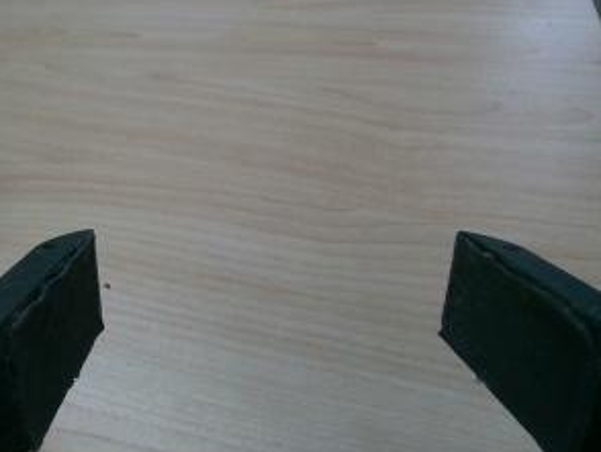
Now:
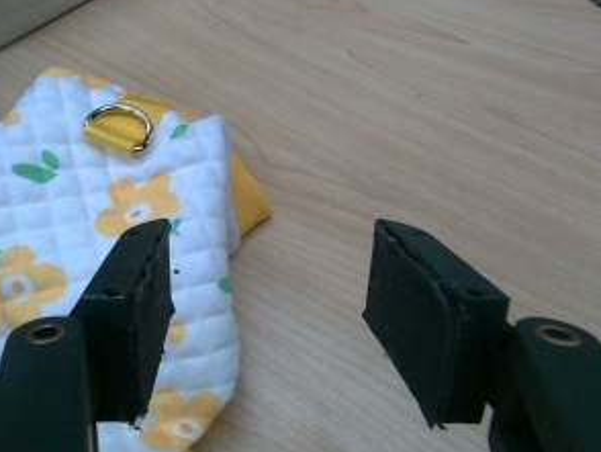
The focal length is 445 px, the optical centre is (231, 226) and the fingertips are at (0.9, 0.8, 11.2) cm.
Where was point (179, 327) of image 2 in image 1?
out of view
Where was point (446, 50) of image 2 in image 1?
[123, 44]
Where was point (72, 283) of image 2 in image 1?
out of view
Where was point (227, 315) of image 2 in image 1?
out of view
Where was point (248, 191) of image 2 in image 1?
out of view
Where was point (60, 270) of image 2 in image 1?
out of view
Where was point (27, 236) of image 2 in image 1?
out of view
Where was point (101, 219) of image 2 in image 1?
out of view
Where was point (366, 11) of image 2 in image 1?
[63, 32]
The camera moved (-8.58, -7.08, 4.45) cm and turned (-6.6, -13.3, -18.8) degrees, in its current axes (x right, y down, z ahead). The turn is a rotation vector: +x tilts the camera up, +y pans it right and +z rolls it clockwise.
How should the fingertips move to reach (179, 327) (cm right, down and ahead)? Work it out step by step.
In image 1: out of view, so can't triangulate
Depth by eye ≈ 13.9 cm
Right of the camera = (x - centre x) * depth / focal length = (179 - 231) * 13.9 / 445 = -1.6 cm
Down from the camera = (y - centre y) * depth / focal length = (327 - 226) * 13.9 / 445 = 3.2 cm
Offset = (right, down, depth) - fingertips = (-1.6, 3.2, 13.9) - (0.9, 0.8, 11.2) = (-2.5, 2.4, 2.7) cm
Between the fingers? no
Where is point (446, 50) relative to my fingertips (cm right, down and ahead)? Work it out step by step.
In image 1: (123, 44)
Lens distortion: small
With the camera's turn undone = (123, 44) rotated by (6.6, 13.3, 18.8) degrees = (299, -25)
Parallax in x = 299 - 446 = -147 px
Pixels from centre = 299 - 231 = 68 px
Depth = (focal length * move right - pixels from centre * move ahead) / parallax = (445 * (-8.58) - 68 * 4.45) / (-147) = (-3818.1 - 302.6) / (-147) = -4120.7 / (-147) = 28.0 cm
Right of the camera ≈ 13.7 cm
Down from the camera ≈ -11.2 cm
Offset = (right, down, depth) - fingertips = (13.7, -11.2, 28.0) - (0.9, 0.8, 11.2) = (12.8, -12.0, 16.8) cm
Between the fingers? no
